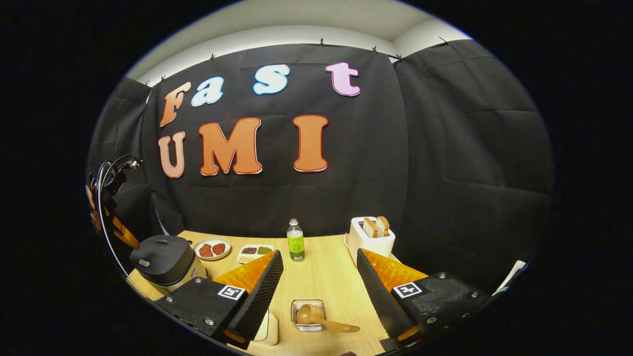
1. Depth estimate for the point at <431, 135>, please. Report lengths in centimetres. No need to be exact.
61 cm
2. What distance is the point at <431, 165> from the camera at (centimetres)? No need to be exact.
64 cm
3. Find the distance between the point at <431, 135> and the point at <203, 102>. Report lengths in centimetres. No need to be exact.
123 cm
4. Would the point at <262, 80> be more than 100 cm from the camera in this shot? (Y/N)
N
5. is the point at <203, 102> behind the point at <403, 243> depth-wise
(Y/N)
N
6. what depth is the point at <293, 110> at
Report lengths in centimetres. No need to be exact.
67 cm
